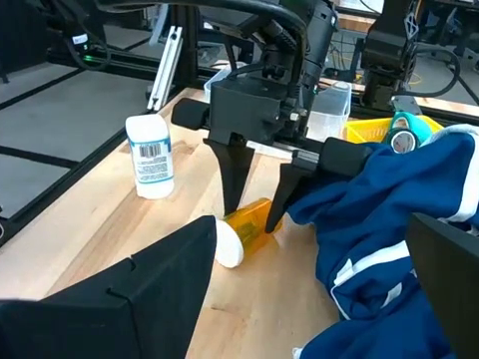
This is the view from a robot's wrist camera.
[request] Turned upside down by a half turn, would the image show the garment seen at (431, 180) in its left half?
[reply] yes
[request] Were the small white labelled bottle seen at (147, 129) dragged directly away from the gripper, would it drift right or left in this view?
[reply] left
